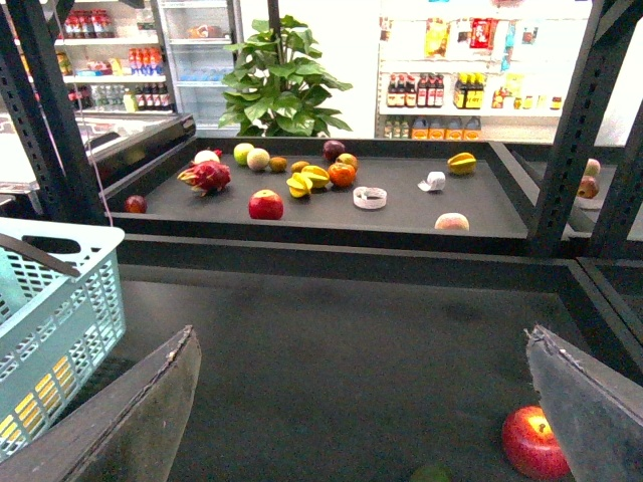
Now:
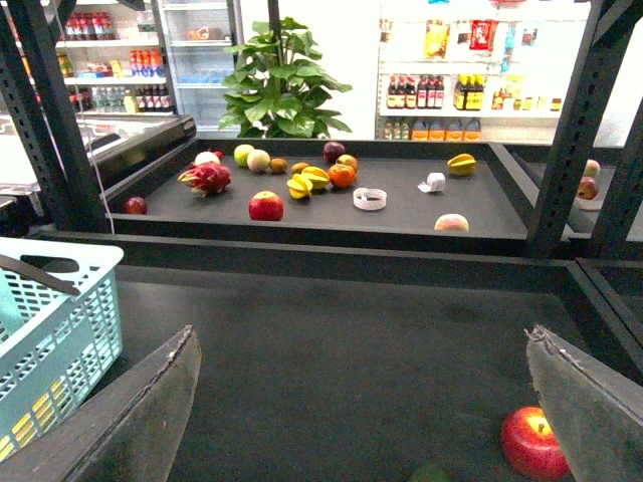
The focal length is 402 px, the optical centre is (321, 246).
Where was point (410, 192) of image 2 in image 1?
[410, 191]
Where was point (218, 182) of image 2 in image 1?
[217, 180]
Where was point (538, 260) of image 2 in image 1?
[538, 259]
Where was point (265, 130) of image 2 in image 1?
[265, 128]
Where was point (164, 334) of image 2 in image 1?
[163, 334]
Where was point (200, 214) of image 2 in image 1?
[199, 213]
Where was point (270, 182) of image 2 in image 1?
[270, 180]
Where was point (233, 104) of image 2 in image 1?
[233, 103]
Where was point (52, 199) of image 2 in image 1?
[51, 197]
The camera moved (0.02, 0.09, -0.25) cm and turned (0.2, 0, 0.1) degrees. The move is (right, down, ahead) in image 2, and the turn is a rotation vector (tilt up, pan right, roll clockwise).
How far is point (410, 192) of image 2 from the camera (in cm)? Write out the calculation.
Match in image 1: (410, 191)
Lens distortion: small
Corrected for the turn = (410, 191) rotated by (-0.2, 0, -0.1) degrees = (410, 192)
Shift in x = 410 − 410 = 0 px, too small to triangulate
Depth by eye ≈ 123.3 cm
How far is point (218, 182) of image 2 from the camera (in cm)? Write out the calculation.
Match in image 1: (217, 180)
Lens distortion: small
Corrected for the turn = (217, 180) rotated by (-0.2, 0, -0.1) degrees = (217, 182)
Shift in x = 217 − 218 = -1 px, too small to triangulate
Depth by eye ≈ 122.4 cm
